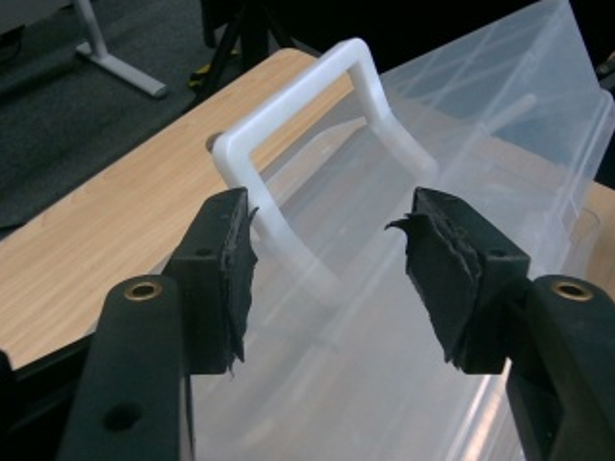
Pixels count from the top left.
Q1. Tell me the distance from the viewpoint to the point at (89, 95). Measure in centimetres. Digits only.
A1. 162.6

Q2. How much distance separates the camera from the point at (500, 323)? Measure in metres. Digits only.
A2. 0.081

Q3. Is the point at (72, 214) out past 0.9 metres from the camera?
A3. no

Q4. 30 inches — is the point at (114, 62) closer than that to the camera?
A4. no

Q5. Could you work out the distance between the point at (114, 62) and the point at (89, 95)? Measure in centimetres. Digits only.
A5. 18.3

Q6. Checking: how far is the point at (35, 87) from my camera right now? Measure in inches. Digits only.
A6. 64.2

